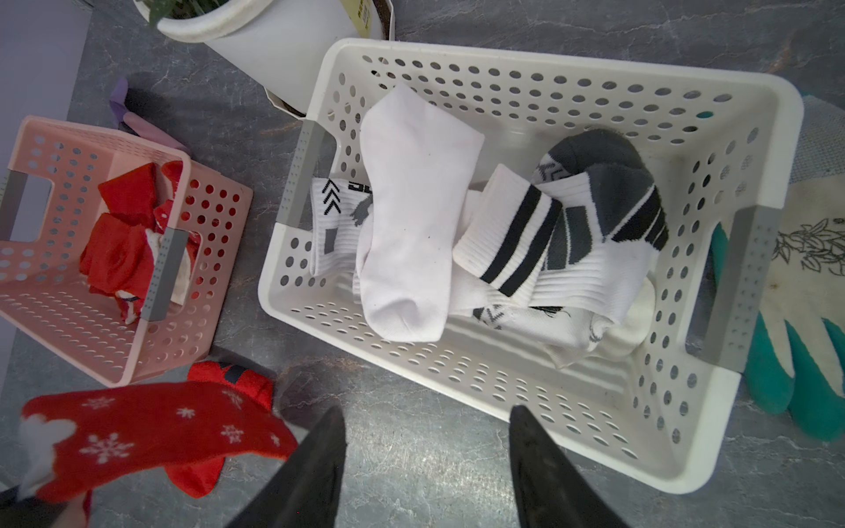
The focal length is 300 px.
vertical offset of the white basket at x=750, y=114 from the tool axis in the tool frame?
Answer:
It's 8.0 centimetres up.
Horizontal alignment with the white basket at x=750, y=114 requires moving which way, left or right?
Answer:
My answer: right.
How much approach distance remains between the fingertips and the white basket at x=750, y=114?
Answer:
12.0 centimetres ahead.
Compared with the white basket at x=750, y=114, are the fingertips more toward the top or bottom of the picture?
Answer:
The fingertips are closer to the bottom edge than the white basket at x=750, y=114.
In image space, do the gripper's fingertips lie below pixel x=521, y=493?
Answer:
No.
